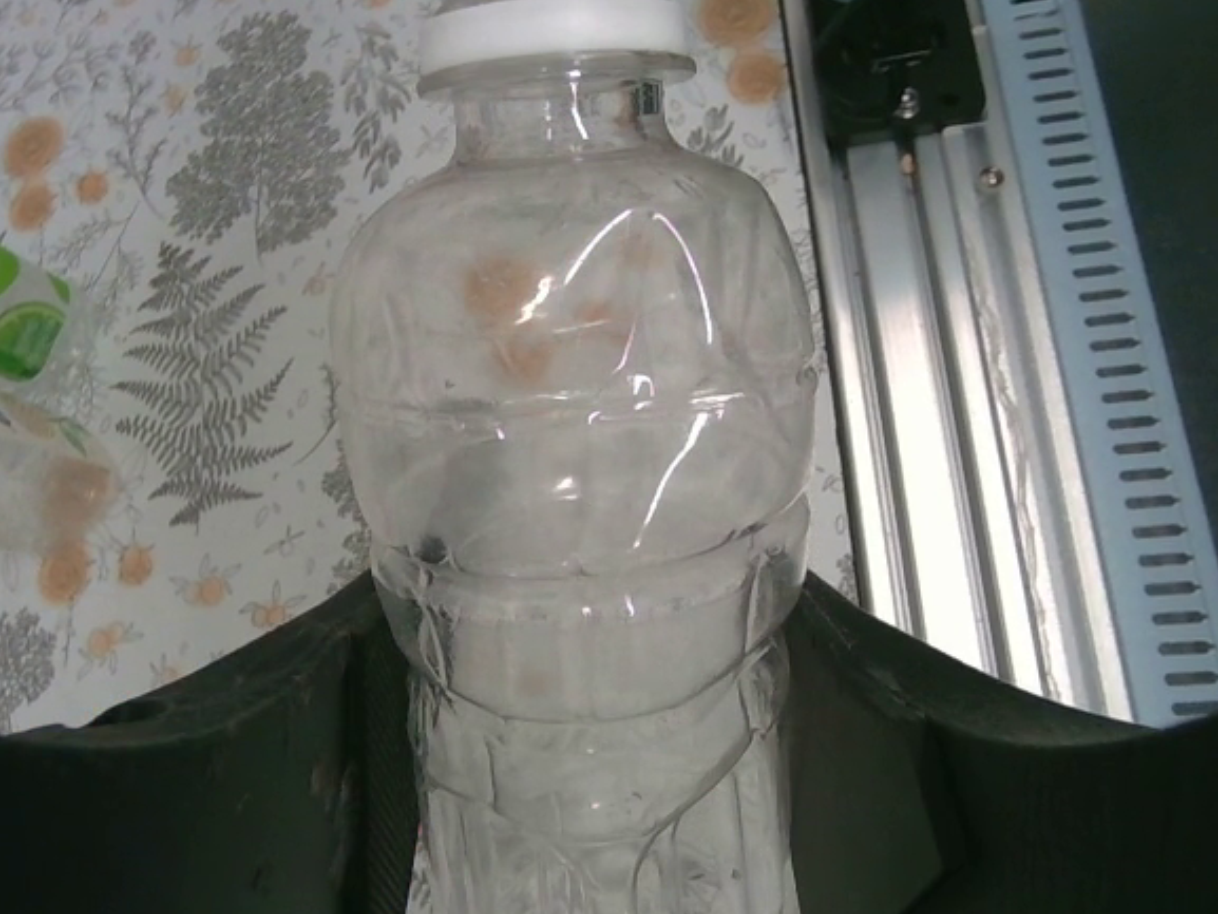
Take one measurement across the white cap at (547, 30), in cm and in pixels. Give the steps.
Real size ≈ 2.9 cm
Endpoints: (420, 40), (682, 20)
Size in the image = √((682 − 420)² + (40 − 20)²) = 263 px
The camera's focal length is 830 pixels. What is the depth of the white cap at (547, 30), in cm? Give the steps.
Depth = focal length × real size / size in the image = 830 × 2.9 / 263 = 9.2 cm
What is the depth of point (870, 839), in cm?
7.7
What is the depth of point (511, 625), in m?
0.09
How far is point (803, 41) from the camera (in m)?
0.40
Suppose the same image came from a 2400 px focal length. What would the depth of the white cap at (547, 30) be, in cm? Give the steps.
Depth = focal length × real size / size in the image = 2400 × 2.9 / 263 = 26.5 cm
